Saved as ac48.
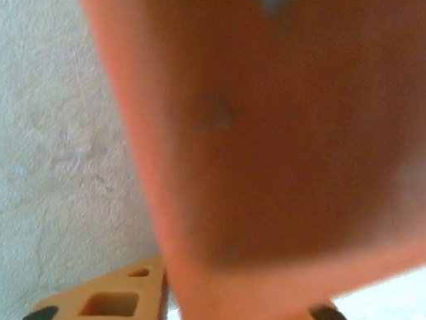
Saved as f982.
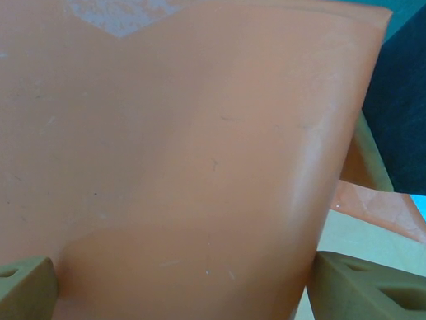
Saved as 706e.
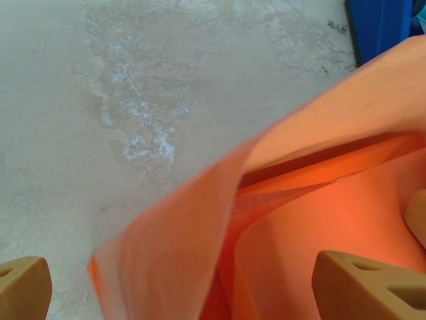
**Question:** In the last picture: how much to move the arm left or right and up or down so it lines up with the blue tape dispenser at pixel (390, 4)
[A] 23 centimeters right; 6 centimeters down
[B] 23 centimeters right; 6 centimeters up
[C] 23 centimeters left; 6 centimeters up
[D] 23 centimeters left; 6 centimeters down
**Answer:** [B]

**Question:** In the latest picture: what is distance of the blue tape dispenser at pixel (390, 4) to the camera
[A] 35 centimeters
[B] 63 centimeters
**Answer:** [A]

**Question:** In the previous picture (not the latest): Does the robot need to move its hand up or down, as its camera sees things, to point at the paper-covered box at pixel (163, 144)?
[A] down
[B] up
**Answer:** [B]

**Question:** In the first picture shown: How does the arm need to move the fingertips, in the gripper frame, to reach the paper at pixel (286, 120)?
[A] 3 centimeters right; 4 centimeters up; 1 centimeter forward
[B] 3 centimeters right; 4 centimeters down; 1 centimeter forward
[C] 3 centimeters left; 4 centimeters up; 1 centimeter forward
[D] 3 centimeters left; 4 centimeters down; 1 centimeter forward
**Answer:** [A]

